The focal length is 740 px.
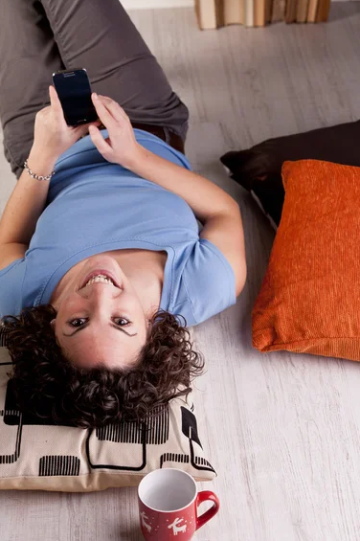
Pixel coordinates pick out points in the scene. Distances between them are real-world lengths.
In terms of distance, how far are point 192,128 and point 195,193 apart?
723 mm

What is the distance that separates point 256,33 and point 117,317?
6.19 feet

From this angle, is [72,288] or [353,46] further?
[353,46]

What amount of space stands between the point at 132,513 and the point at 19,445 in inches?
10.1

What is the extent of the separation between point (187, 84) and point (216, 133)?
336 millimetres

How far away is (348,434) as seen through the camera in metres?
1.56

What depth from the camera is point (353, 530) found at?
1.39 m

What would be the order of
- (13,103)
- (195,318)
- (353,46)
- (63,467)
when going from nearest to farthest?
1. (63,467)
2. (195,318)
3. (13,103)
4. (353,46)

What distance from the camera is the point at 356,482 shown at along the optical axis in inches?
58.0

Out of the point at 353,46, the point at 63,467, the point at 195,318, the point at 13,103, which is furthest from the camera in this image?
the point at 353,46

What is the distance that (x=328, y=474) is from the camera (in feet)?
4.89

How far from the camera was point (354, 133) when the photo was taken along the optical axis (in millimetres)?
2100

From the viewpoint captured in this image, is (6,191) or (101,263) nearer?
(101,263)

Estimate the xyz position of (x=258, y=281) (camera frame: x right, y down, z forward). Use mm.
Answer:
(207, 28, 1935)

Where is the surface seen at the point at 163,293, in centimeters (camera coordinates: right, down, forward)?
(-4, 5, 161)

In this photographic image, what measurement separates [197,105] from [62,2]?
0.72 meters

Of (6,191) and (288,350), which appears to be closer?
(288,350)

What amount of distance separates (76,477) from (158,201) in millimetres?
661

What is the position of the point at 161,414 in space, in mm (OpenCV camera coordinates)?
(-37, 286, 1468)

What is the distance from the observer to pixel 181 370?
1522 millimetres

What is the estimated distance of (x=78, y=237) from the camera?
1.65 meters

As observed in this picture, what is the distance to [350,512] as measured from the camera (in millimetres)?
1423

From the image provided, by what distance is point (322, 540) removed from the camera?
4.55 ft
